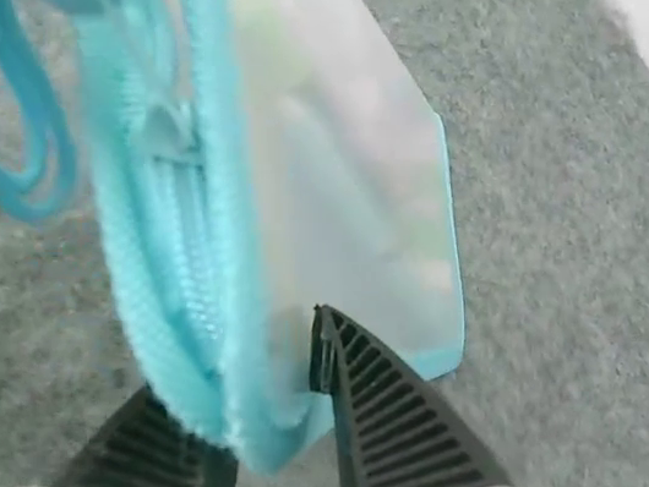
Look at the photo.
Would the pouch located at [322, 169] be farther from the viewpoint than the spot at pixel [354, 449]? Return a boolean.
True
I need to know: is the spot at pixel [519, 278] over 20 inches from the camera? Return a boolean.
False
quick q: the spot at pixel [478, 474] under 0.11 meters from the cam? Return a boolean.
True
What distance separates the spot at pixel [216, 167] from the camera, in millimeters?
97 millimeters.
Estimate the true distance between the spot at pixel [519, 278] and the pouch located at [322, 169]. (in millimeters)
107 millimeters.
